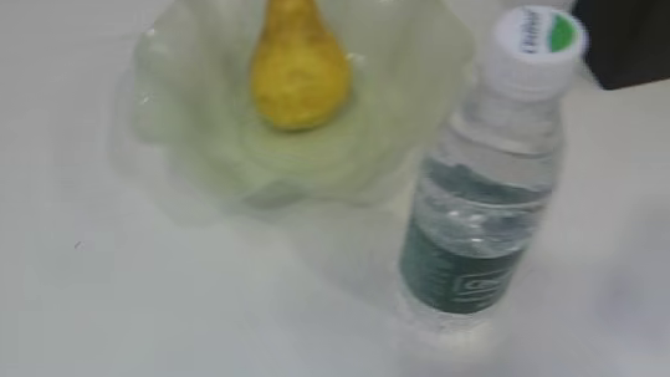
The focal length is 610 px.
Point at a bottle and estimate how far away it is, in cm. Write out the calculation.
Position in the image: (481, 204)
Endpoints: (439, 132), (556, 184)
Size in the image = sqrt((556 - 439)^2 + (184 - 132)^2) = 128 px
Physical size ≈ 5.2 cm
Distance = focal length * physical size / size in the image = 610 * 5.2 / 128 = 24.8 cm
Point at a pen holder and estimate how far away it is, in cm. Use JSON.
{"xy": [649, 35], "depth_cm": 40.0}
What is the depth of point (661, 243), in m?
0.367
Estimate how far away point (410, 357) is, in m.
0.334
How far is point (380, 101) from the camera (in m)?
0.433
